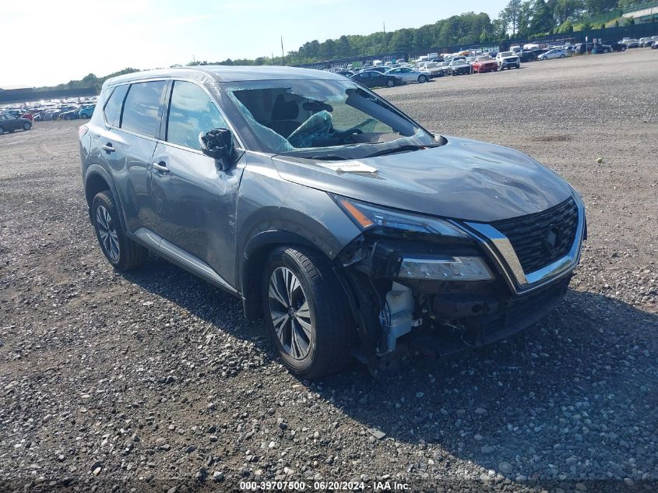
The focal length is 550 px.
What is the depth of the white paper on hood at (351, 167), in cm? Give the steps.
Endpoints: (317, 164), (377, 170)
Actual span ≈ 38.9 cm
Apparent span = √((377 - 317)² + (170 - 164)²) = 60 px
Depth = focal length × actual span / apparent span = 550 × 38.9 / 60 = 356.6 cm
